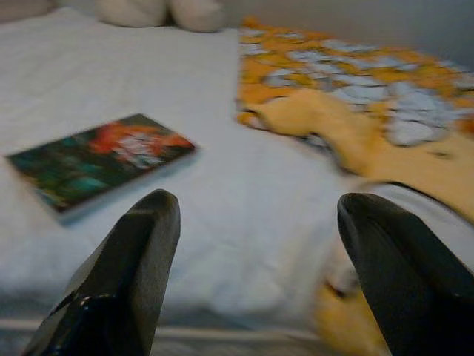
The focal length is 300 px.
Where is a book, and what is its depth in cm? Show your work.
Pixel: (100, 159)
Edge pixels: (34, 189), (188, 139)
Size in pixels = √((188 − 34)² + (189 − 139)²) = 162 px
Real size ≈ 19.9 cm
Depth = focal length × real size ÷ size in pixels = 300 × 19.9 ÷ 162 = 36.9 cm
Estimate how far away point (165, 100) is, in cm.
58.4
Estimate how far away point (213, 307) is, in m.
0.30
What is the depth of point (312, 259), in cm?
32.6
